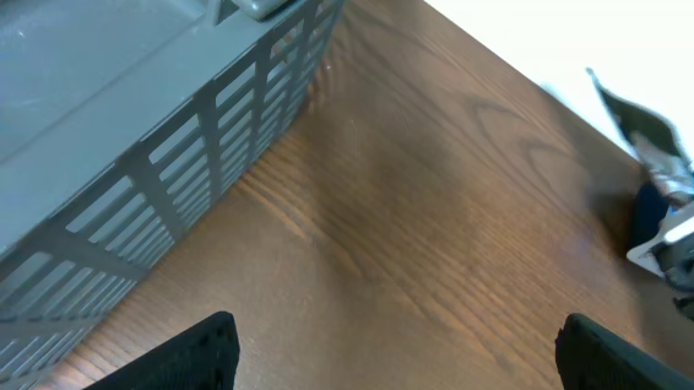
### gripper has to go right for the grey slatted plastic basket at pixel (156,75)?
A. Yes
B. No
B

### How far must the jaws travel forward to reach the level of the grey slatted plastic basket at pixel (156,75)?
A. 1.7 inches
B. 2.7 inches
A

